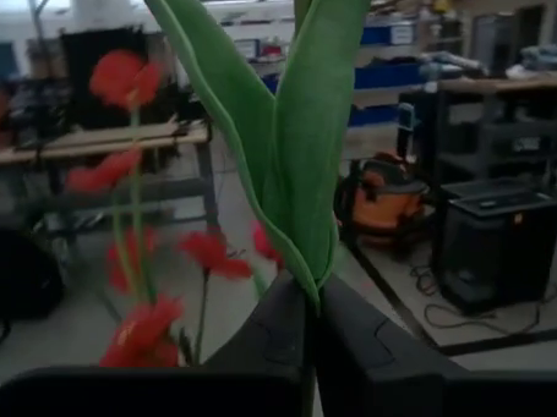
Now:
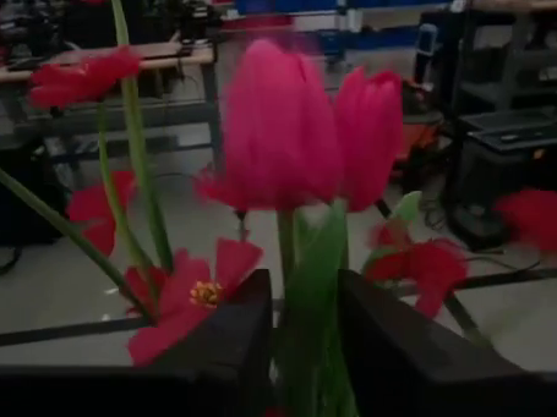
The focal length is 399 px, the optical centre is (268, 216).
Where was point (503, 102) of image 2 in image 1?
[481, 171]
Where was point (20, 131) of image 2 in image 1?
[20, 207]
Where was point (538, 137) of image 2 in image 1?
[515, 203]
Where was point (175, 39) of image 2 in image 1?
[173, 121]
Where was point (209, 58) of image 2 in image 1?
[204, 137]
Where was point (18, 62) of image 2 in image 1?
[25, 145]
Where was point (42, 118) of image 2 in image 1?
[43, 194]
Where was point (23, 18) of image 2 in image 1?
[32, 105]
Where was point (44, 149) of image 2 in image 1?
[42, 224]
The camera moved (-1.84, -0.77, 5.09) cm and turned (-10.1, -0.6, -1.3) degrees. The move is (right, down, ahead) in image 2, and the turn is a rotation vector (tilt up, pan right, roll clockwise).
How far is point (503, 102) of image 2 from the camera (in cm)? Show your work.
In image 1: (481, 171)
Lens distortion: small
With the camera's turn undone = (481, 171) rotated by (10.1, 0.6, 1.3) degrees = (496, 102)
Shift in x = 496 - 503 = -7 px, too small to triangulate
Depth ≈ 276.7 cm
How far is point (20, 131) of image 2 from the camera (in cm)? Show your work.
In image 1: (20, 207)
Lens distortion: small
With the camera's turn undone = (20, 207) rotated by (10.1, 0.6, 1.3) degrees = (22, 130)
Shift in x = 22 - 20 = 2 px, too small to triangulate
Depth ≈ 221.7 cm
